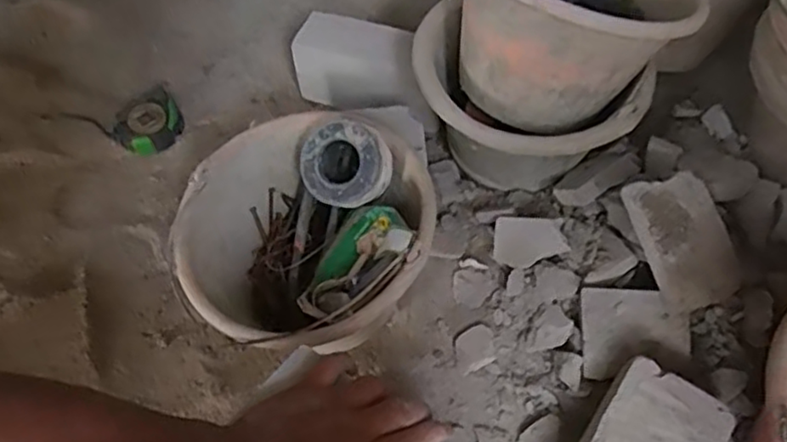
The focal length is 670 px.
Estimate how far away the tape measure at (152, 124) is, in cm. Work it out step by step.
Edge pixels: (113, 139), (176, 102)
Physical size ~ 9.7 cm
Apparent size = sqrt((176 - 113)**2 + (139 - 102)**2) = 73 px
Depth = focal length * physical size / apparent size = 670 * 9.7 / 73 = 89.0 cm
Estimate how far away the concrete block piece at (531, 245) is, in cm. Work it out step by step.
Edge pixels: (493, 248), (570, 248)
Physical size ~ 8.6 cm
Apparent size = 570 - 493 = 77 px
Depth = focal length * physical size / apparent size = 670 * 8.6 / 77 = 74.8 cm
